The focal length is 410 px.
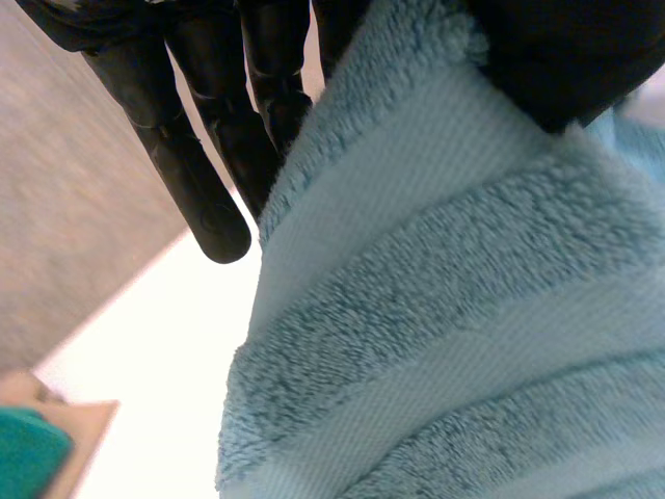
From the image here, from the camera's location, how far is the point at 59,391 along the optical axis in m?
0.510

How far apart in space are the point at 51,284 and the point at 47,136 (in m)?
0.214

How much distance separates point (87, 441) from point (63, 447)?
0.067 feet

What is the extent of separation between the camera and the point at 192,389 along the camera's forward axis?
0.379 meters

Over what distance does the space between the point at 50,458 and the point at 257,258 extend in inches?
10.82

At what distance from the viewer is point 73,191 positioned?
59.7cm

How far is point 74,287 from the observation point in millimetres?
621

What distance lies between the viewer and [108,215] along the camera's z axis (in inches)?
24.90

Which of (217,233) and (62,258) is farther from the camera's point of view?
(62,258)

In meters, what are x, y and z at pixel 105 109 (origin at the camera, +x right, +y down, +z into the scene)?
(-0.340, -0.214, 0.603)

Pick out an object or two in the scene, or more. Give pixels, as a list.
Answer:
- towel (436, 313)

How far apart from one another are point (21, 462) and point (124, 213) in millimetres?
402

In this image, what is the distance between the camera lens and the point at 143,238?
0.671 m

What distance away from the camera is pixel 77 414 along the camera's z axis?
39.6 cm

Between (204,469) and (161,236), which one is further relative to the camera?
(161,236)

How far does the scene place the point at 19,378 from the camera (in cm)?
44.2

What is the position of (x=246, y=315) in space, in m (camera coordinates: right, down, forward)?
(-0.090, 0.065, 0.425)

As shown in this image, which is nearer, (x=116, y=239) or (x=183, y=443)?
(x=183, y=443)
